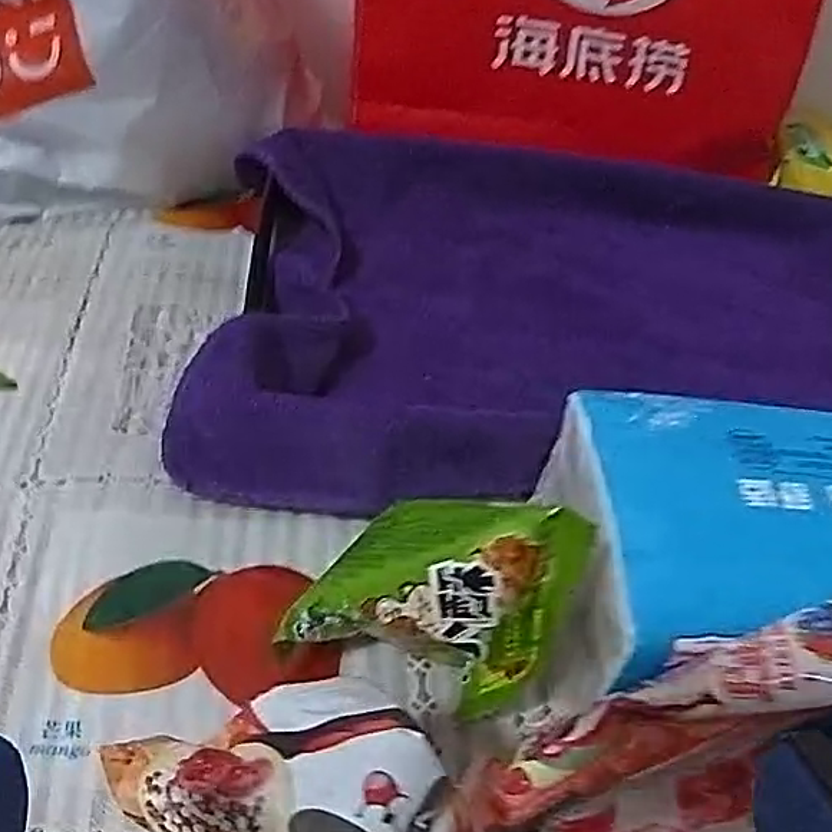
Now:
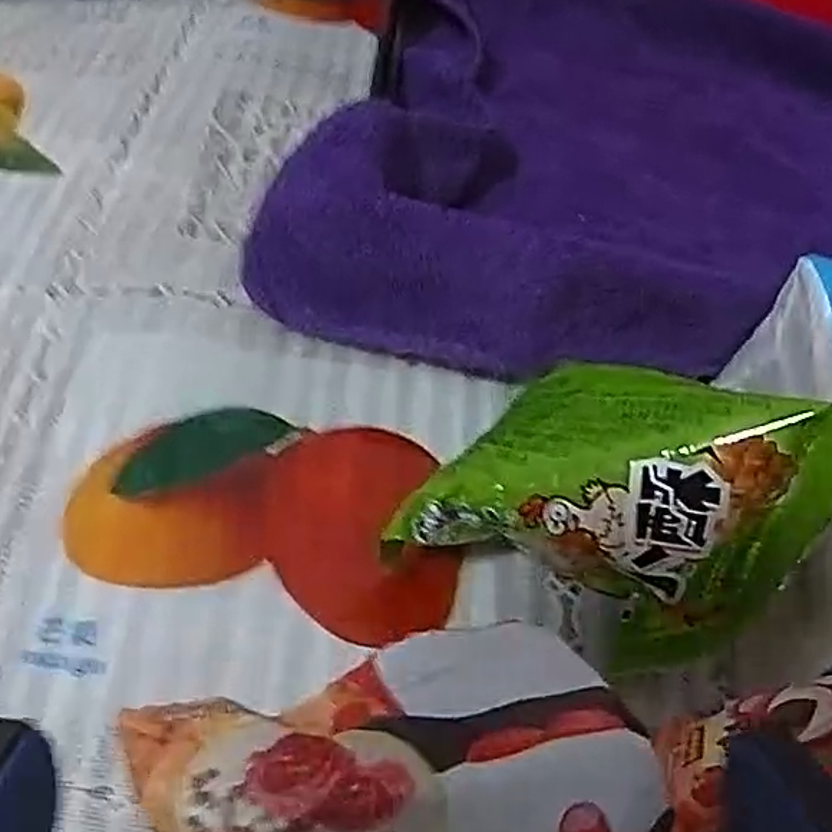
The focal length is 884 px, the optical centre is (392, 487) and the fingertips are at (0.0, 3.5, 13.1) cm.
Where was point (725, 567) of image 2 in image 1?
[517, 631]
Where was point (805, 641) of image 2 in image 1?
[592, 676]
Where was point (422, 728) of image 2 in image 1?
[280, 737]
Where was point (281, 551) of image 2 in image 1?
[209, 659]
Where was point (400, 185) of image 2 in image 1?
[270, 382]
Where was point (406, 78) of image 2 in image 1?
[277, 283]
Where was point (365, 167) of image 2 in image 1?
[240, 371]
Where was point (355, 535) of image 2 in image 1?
[259, 642]
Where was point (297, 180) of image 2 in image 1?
[192, 387]
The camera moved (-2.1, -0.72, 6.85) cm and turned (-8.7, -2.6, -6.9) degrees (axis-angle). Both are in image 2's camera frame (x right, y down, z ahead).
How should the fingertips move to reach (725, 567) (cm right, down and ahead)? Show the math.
Match in image 1: (517, 631)
Lens distortion: too large to triangulate
Estimated depth ~ 14.4 cm
Right of the camera ~ 5.7 cm
Down from the camera ~ 1.4 cm
Offset = (right, down, depth) - fingertips = (5.7, 1.4, 14.4) - (0.0, 3.5, 13.1) = (5.7, -2.1, 1.3) cm
Between the fingers? no
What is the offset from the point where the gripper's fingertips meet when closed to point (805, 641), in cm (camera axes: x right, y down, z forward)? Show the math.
Match in image 1: (592, 676)
Lens distortion: too large to triangulate
Estimated depth ~ 14.8 cm
Right of the camera ~ 7.6 cm
Down from the camera ~ 2.8 cm
Offset = (right, down, depth) - fingertips = (7.6, 2.8, 14.8) - (0.0, 3.5, 13.1) = (7.6, -0.7, 1.7) cm
Between the fingers? no
